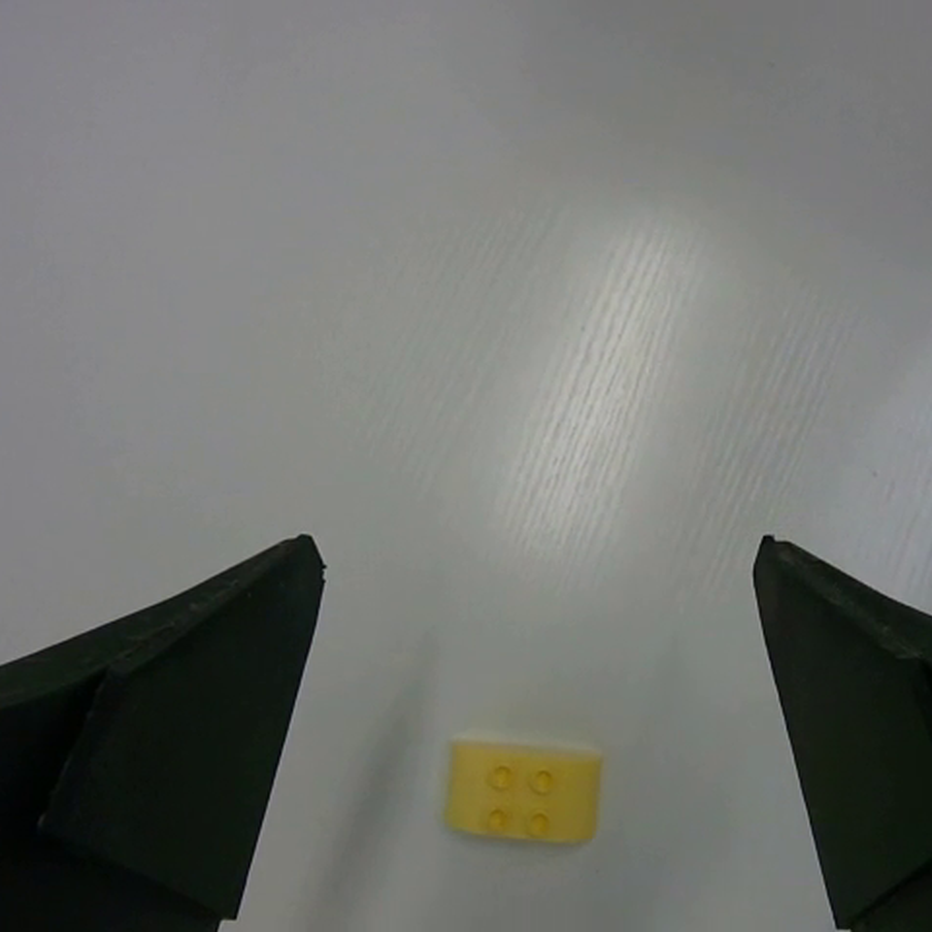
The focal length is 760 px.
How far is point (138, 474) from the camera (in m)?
0.33
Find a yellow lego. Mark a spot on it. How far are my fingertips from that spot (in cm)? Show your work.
Where the fingertips would meet: pixel (534, 562), depth ≈ 14.9 cm
Yellow lego: pixel (511, 791), depth ≈ 29.4 cm
Forward = object depth − fingertip depth = 29.4 − 14.9 = 14.5 cm
Right of the fingertips ≈ -1.5 cm
Down from the fingertips ≈ 10.7 cm
Straight-line distance = √(forward² + right² + down²) = √(14.5² + (-1.5)² + 10.7²) = 18.1 cm
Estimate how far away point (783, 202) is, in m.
0.36
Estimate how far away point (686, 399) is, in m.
0.34
